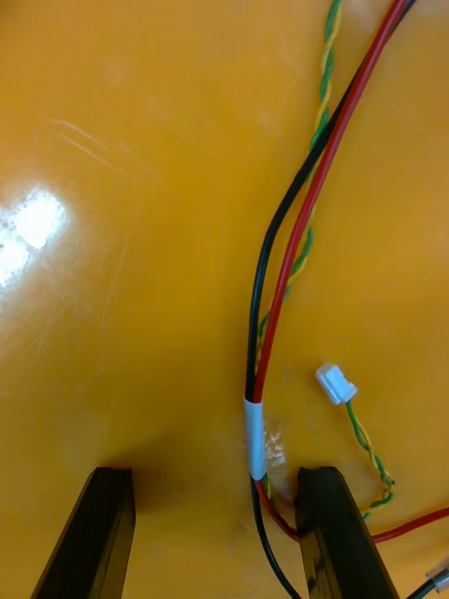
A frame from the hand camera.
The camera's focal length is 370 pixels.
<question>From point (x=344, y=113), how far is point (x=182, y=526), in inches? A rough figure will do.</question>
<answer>~5in</answer>
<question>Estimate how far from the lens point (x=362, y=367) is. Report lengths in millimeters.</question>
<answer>~88mm</answer>
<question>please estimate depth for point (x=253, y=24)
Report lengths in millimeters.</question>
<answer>~64mm</answer>
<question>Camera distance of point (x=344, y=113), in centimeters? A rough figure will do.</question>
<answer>~7cm</answer>
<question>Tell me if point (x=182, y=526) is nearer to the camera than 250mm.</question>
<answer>yes</answer>
